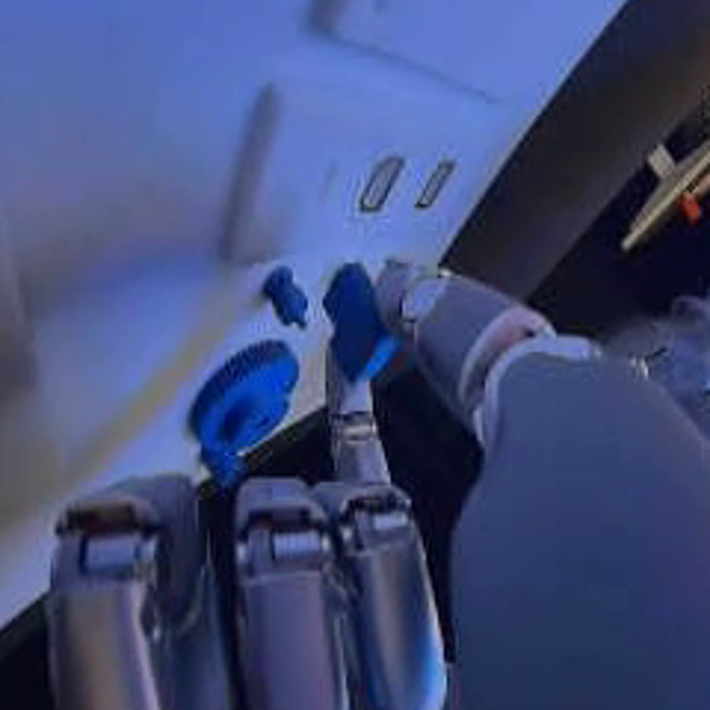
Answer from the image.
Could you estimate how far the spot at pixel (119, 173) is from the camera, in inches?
3.5 inches.
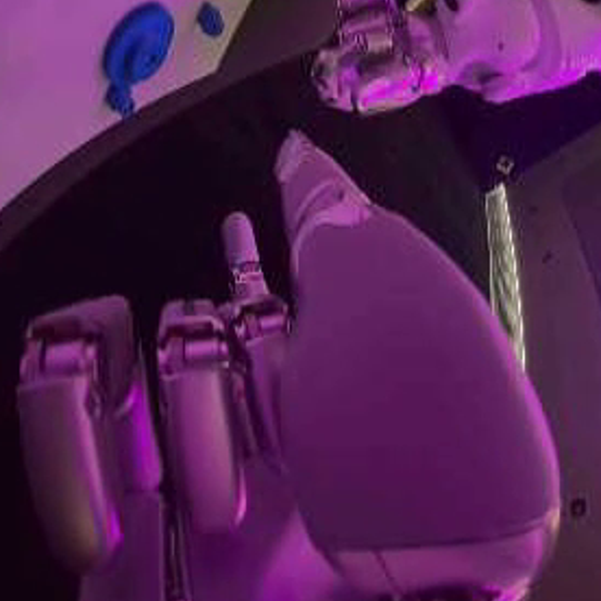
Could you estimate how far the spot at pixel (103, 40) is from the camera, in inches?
5.6 inches.
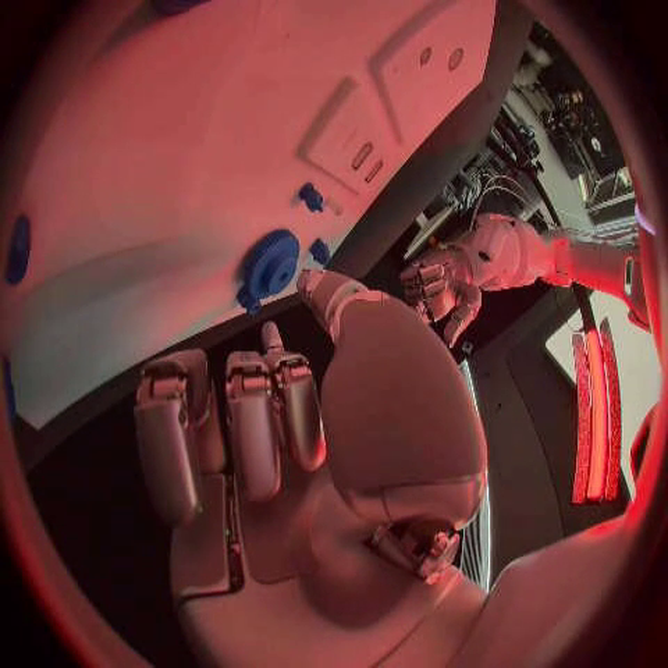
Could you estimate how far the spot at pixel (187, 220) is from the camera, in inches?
3.2 inches.
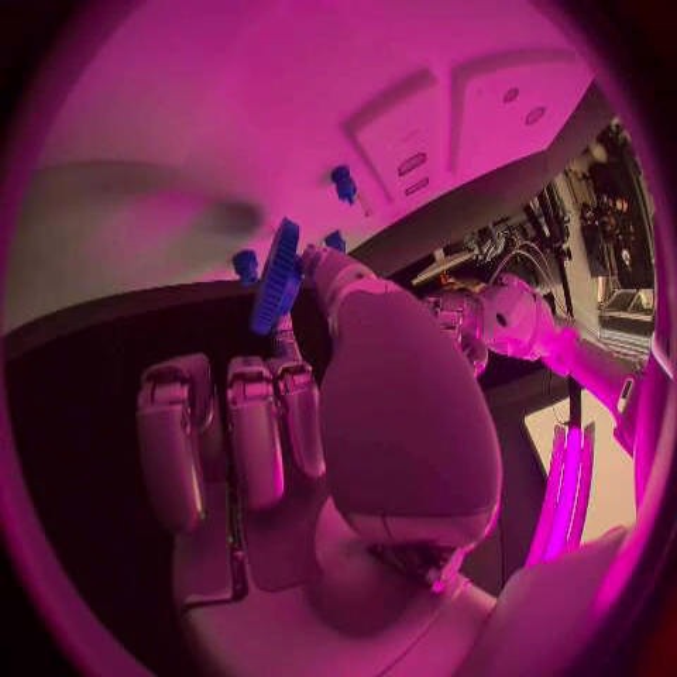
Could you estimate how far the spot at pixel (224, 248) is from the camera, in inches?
5.3 inches.
